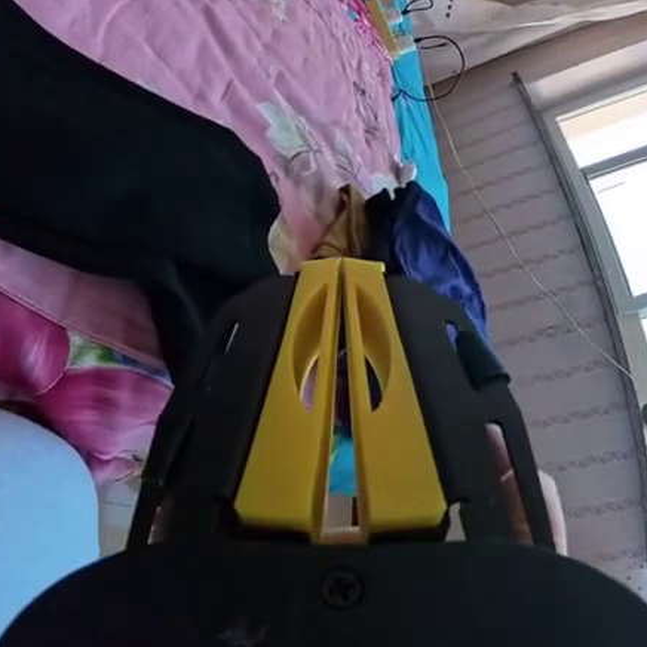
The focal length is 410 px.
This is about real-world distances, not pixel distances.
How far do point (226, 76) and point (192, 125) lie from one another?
0.108 meters

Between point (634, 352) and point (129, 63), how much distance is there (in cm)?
137.3

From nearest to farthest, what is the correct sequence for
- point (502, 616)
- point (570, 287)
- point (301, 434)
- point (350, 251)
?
point (502, 616), point (301, 434), point (350, 251), point (570, 287)

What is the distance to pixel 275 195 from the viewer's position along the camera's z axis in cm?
33.4

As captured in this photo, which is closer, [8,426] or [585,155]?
[8,426]

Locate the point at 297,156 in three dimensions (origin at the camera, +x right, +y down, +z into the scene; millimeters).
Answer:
(-29, -177, 418)

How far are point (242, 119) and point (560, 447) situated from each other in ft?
3.811

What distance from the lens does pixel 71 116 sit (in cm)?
20.4

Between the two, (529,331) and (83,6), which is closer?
(83,6)

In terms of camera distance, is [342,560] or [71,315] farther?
[71,315]

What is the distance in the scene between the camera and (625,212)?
1293mm

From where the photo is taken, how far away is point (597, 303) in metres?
1.130

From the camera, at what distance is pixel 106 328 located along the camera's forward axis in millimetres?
237

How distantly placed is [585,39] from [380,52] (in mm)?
1335

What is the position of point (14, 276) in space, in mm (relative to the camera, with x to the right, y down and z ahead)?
(-170, -20, 192)

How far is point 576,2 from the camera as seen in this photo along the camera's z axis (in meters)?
1.225

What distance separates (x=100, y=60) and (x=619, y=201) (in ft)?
5.688

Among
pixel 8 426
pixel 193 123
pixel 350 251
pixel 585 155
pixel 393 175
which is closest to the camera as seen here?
pixel 8 426

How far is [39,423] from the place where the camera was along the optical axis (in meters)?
0.219

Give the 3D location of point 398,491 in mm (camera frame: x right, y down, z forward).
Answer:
(12, 28, 66)

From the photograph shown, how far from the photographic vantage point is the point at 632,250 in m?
1.236

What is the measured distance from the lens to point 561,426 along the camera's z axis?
3.512 ft

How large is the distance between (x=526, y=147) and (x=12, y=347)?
1743mm
